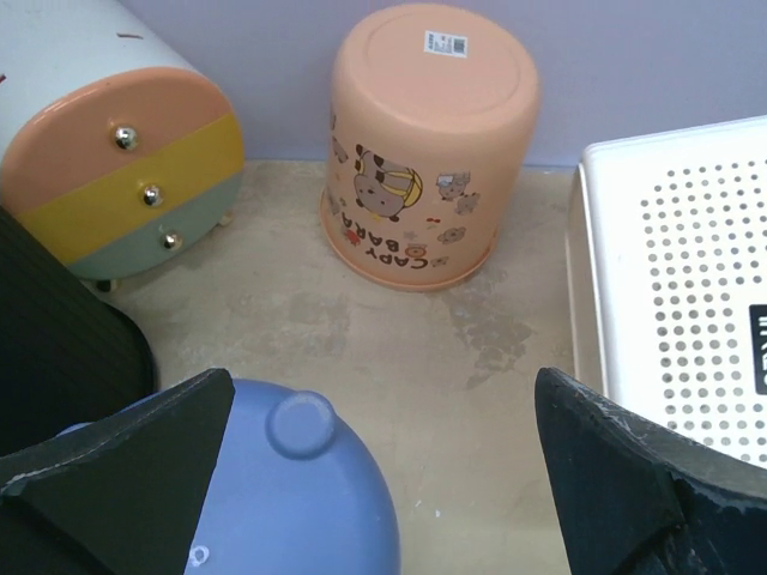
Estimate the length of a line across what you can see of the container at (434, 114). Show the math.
True size ~ 19.1 cm
Opposite edges: (331, 138), (522, 157)
Apparent size = sqrt((522 - 331)**2 + (157 - 138)**2) = 192 px
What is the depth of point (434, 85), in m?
0.473
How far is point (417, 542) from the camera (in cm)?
50.8
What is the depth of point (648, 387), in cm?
34.3
